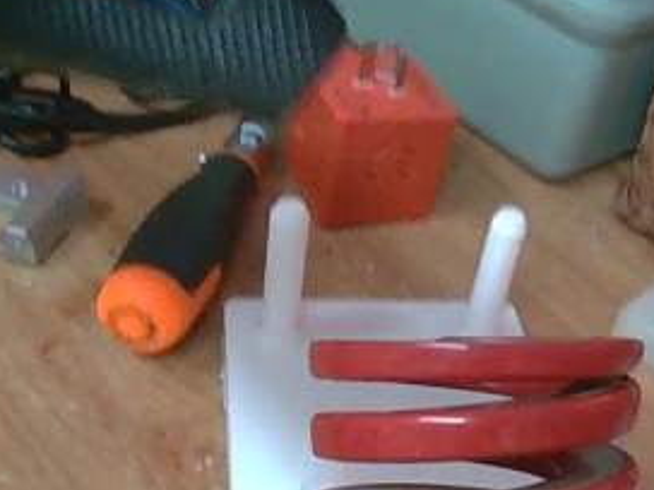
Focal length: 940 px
Can you tell if the spot at pixel (99, 445) is closer to the camera than the spot at pixel (92, 267)? Answer yes or no. Yes.
Can you tell if the spot at pixel (568, 70) is closer to the camera than the spot at pixel (80, 363)? Answer yes or no. No.
Can you tell if the spot at pixel (126, 202) is closer to the camera than the spot at pixel (186, 368)? Answer yes or no. No.
